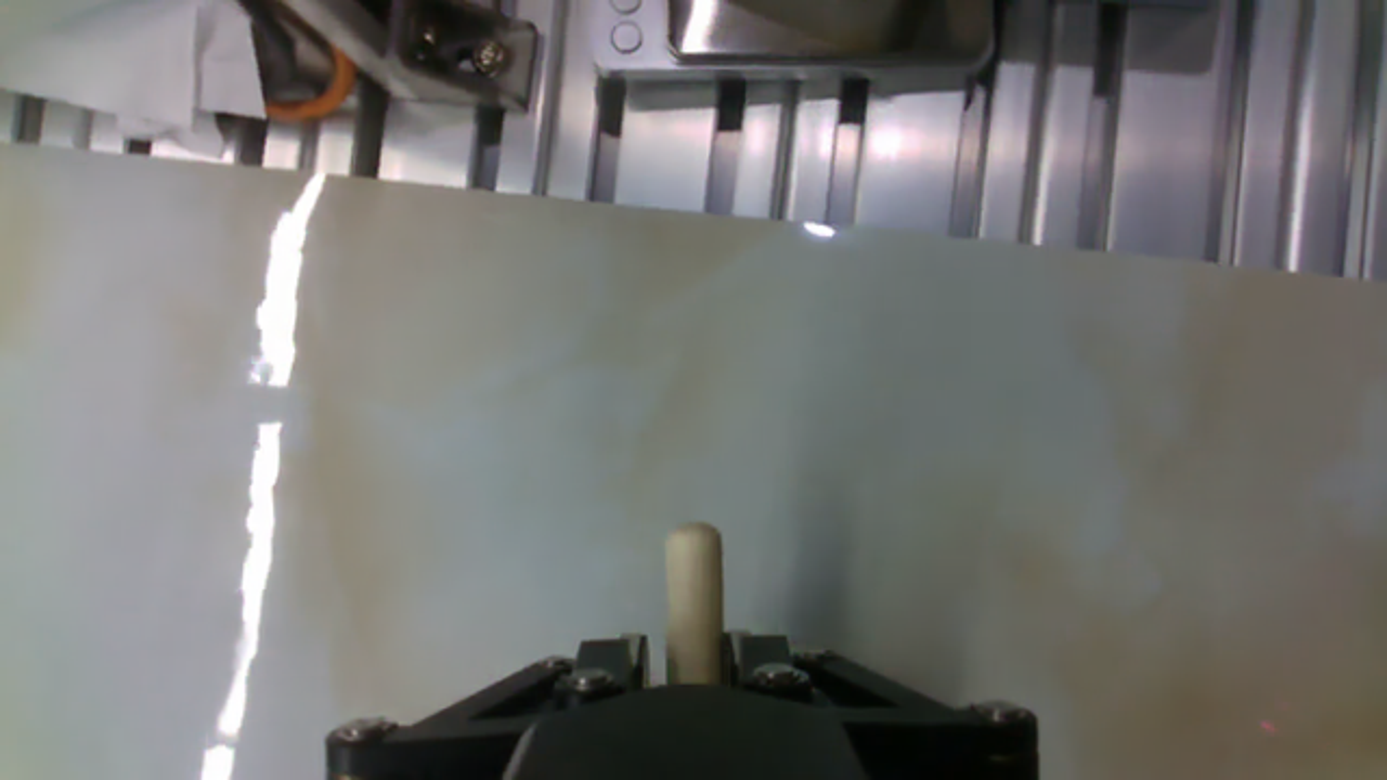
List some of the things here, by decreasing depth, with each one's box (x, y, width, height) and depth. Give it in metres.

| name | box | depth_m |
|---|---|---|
| orange cable | [267, 46, 91, 75] | 0.299 |
| white paper | [0, 0, 264, 152] | 0.299 |
| metal bracket | [284, 0, 256, 110] | 0.293 |

